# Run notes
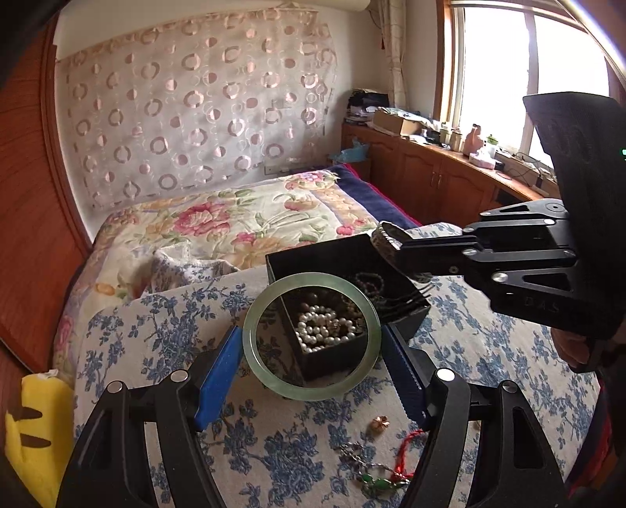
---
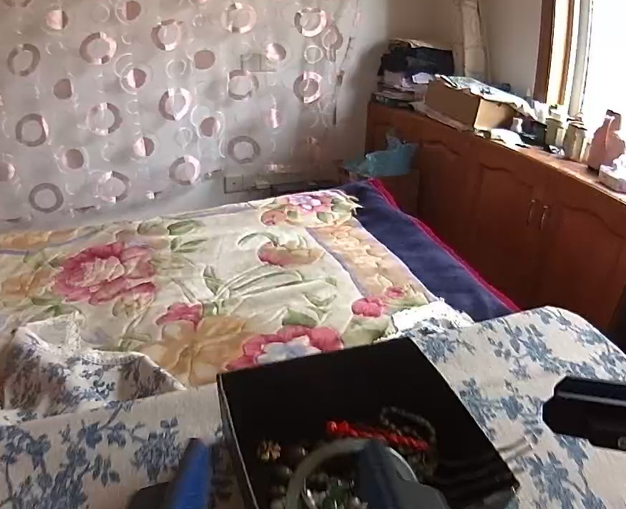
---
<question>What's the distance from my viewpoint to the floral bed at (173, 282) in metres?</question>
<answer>1.0 m</answer>
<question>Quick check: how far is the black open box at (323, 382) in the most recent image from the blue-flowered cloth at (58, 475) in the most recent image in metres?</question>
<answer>0.2 m</answer>
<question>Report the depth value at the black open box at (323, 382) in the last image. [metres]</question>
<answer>0.3 m</answer>
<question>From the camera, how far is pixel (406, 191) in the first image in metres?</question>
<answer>1.6 m</answer>
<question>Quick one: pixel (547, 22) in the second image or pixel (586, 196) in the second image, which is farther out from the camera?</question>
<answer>pixel (547, 22) in the second image</answer>
